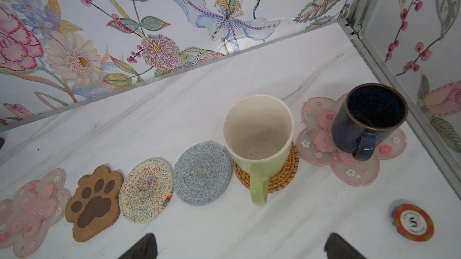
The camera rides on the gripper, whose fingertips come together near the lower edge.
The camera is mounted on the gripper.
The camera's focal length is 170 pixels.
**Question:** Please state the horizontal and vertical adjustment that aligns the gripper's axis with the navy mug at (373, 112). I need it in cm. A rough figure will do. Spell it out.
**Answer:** right by eighteen centimetres, up by two centimetres

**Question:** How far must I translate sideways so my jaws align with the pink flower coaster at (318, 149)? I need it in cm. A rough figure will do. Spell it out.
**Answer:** right by thirteen centimetres

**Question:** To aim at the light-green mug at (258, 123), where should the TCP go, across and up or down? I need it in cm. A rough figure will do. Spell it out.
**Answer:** right by three centimetres, up by zero centimetres

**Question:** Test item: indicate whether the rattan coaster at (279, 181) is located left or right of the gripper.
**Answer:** right

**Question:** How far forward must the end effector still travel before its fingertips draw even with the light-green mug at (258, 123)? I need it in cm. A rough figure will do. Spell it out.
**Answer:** seventeen centimetres

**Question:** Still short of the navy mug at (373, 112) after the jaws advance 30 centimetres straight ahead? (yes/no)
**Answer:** no

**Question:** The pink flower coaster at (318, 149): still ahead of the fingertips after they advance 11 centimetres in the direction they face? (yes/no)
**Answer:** yes

